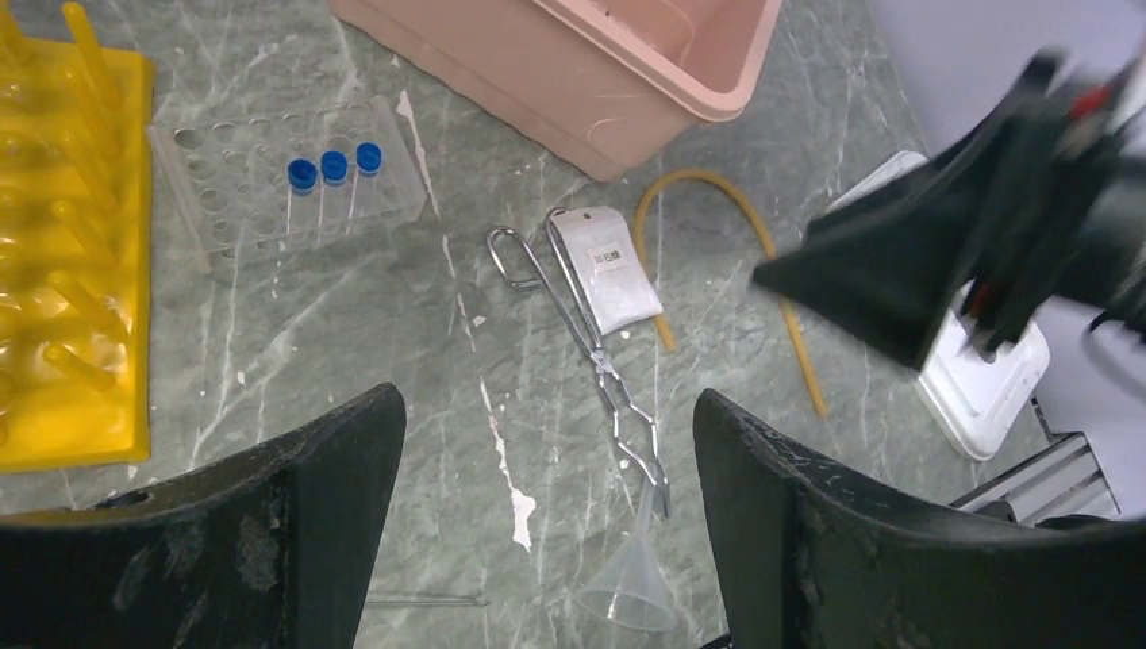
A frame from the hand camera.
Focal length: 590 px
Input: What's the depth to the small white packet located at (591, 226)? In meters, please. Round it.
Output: The estimated depth of the small white packet located at (591, 226) from the camera is 0.44 m.
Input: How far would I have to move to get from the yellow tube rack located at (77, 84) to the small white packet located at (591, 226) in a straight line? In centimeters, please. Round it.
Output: The Euclidean distance from the yellow tube rack located at (77, 84) to the small white packet located at (591, 226) measures 32 cm.
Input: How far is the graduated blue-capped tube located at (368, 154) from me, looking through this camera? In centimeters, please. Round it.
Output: The camera sees the graduated blue-capped tube located at (368, 154) at a depth of 30 cm.
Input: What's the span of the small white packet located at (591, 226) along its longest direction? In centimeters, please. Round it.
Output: The overall length of the small white packet located at (591, 226) works out to 9 cm.
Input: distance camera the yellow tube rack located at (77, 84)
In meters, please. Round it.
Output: In camera coordinates, the yellow tube rack located at (77, 84) has a depth of 0.31 m.
